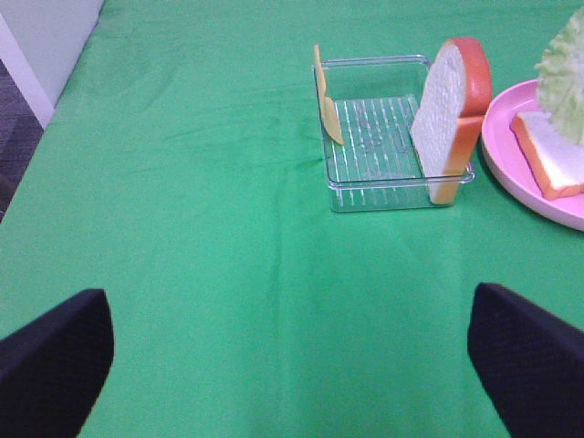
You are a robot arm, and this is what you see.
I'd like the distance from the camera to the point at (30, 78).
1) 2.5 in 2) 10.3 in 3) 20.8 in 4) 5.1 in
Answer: 3
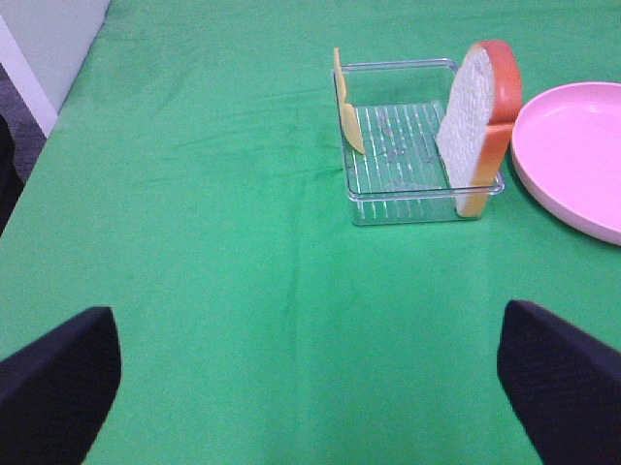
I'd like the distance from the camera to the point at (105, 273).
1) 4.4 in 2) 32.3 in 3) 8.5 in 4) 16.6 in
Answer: 4
